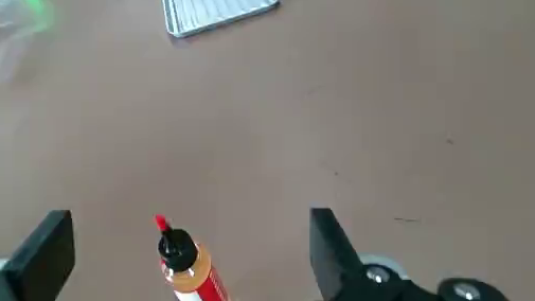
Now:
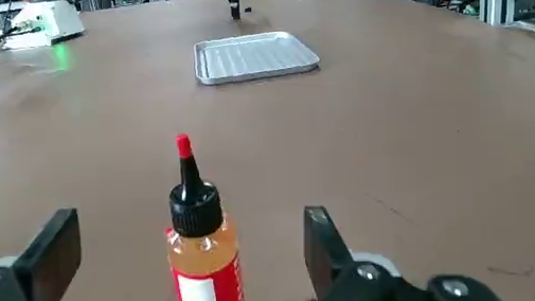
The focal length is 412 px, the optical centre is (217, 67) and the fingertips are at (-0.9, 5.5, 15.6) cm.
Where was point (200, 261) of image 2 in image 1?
[187, 284]
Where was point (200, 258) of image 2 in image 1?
[186, 282]
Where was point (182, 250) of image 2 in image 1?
[172, 279]
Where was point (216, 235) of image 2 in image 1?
[195, 264]
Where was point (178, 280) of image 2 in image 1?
[175, 292]
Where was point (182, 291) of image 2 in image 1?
[180, 299]
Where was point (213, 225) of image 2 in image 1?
[191, 260]
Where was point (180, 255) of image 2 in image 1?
[172, 282]
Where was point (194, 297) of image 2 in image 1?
out of view
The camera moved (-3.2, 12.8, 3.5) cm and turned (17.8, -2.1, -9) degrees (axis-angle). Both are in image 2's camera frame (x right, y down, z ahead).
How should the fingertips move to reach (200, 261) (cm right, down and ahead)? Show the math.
In image 1: (187, 284)
Lens distortion: small
Corrected for the turn = (187, 284) rotated by (-17.8, 2.1, 9) degrees = (142, 476)
Disparity in y = 476 − 261 = 215 px
Pixels from centre = 476 − 67 = 409 px
Depth = (focal length × move down − pixels from centre × move ahead) ÷ disparity = (412 × 12.8 − 409 × 3.5) ÷ 215 = (5273.6 − 1431.5) ÷ 215 = 3842.1 ÷ 215 = 17.9 cm
Right of the camera = (x − centre x) × depth ÷ focal length = (200 − 217) × 17.9 ÷ 412 = -0.7 cm
Down from the camera = (y − centre y) × depth ÷ focal length = (261 − 67) × 17.9 ÷ 412 = 8.4 cm
From the fingertips = (right, down, depth) − fingertips = (-0.7, 8.4, 17.9) − (-0.9, 5.5, 15.6) = (0.2, 2.9, 2.3) cm
Would the fingertips close on that exact spot? no
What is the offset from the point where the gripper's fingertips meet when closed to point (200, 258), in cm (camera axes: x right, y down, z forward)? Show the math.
In image 1: (186, 282)
Lens distortion: small
Corrected for the turn = (186, 282) rotated by (-17.8, 2.1, 9) degrees = (142, 473)
Disparity in y = 473 − 258 = 215 px
Pixels from centre = 473 − 67 = 406 px
Depth = (focal length × move down − pixels from centre × move ahead) ÷ disparity = (412 × 12.8 − 406 × 3.5) ÷ 215 = (5273.6 − 1421) ÷ 215 = 3852.6 ÷ 215 = 17.9 cm
Right of the camera = (x − centre x) × depth ÷ focal length = (200 − 217) × 17.9 ÷ 412 = -0.7 cm
Down from the camera = (y − centre y) × depth ÷ focal length = (258 − 67) × 17.9 ÷ 412 = 8.3 cm
From the fingertips = (right, down, depth) − fingertips = (-0.7, 8.3, 17.9) − (-0.9, 5.5, 15.6) = (0.2, 2.8, 2.3) cm
Would the fingertips close on that exact spot? no
